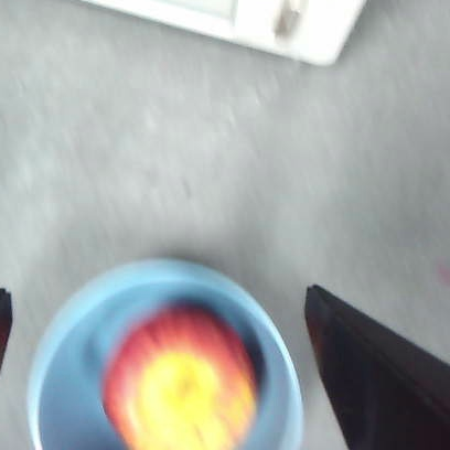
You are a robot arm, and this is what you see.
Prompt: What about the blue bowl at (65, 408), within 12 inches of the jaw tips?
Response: Yes

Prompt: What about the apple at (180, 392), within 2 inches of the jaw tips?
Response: No

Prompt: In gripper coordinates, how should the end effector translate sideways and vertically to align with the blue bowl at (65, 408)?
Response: Left: 1.8 inches and down: 4.5 inches

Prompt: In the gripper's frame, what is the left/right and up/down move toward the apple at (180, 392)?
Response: Right: 0.3 inches and down: 3.5 inches

